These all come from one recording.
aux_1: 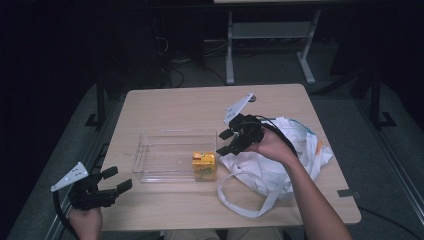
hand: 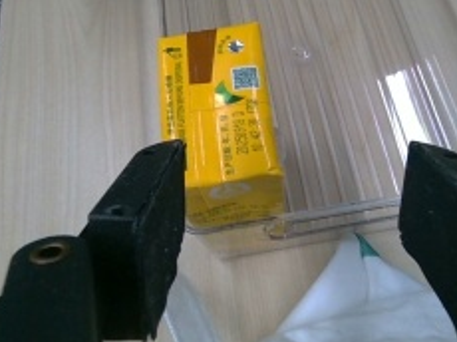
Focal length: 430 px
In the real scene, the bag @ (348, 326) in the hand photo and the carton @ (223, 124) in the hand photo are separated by 11 centimeters, point to point.
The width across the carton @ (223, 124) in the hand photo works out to 4 centimeters.
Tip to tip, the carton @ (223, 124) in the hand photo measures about 8 centimeters.
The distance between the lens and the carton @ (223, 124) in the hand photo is 15 centimeters.
